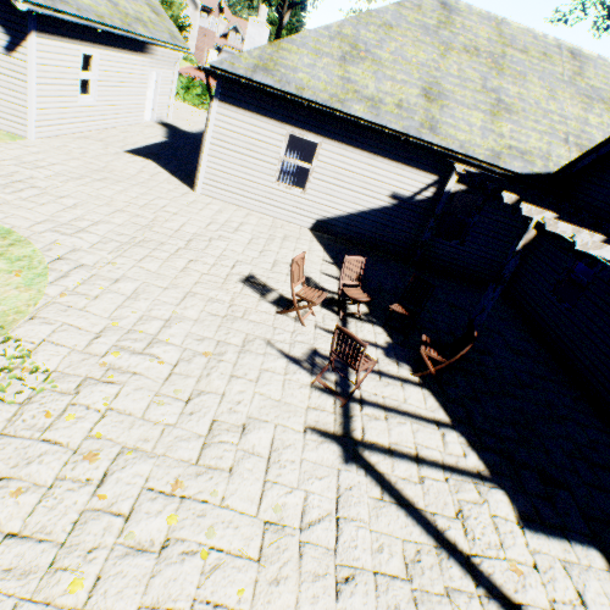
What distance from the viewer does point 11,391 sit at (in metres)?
4.40

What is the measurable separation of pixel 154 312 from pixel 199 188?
20.8ft

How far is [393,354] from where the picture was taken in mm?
7247

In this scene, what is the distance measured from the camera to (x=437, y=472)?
5191 millimetres

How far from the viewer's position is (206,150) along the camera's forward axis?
10.8m

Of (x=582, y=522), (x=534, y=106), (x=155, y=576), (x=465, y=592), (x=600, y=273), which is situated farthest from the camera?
(x=534, y=106)

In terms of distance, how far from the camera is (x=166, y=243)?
8267mm

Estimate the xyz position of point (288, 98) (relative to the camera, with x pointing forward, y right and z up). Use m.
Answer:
(9.60, -0.42, 5.32)

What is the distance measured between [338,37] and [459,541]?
480 inches

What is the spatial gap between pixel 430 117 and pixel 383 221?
3.11 metres

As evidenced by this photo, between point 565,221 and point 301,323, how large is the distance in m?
4.78

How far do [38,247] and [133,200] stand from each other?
10.8 ft

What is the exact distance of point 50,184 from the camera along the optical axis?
354 inches

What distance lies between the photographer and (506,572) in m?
4.32

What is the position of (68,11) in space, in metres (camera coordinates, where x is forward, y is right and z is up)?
(10.33, -6.49, 8.11)

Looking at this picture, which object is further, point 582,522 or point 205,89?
point 205,89

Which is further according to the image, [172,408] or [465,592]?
[172,408]

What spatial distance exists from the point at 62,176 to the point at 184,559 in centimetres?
946

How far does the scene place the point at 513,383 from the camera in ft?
25.0

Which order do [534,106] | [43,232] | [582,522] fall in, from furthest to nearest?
[534,106]
[43,232]
[582,522]

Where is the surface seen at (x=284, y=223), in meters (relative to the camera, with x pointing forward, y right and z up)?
(11.51, -0.59, 2.47)

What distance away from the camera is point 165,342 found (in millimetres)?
5736

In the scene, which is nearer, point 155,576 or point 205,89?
point 155,576
